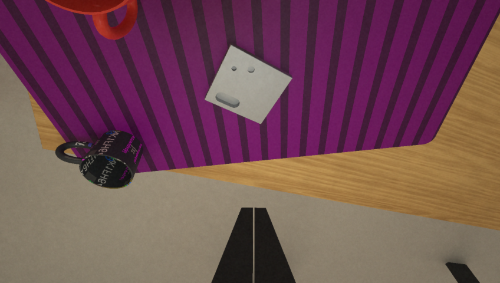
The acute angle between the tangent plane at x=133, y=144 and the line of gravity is 3 degrees.
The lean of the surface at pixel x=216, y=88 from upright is 90 degrees.
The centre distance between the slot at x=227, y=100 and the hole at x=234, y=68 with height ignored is 0.047 m.
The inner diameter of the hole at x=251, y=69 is 0.009 m.
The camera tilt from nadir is 39 degrees.
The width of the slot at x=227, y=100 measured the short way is 0.016 m.
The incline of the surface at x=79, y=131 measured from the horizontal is 0 degrees.
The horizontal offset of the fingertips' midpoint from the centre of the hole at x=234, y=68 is 0.010 m.
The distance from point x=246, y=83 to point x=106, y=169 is 0.265 m.
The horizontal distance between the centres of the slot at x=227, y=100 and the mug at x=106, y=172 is 0.199 m.
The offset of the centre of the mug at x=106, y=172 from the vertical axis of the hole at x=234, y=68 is 0.232 m.
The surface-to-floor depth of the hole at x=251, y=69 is 0.004 m.
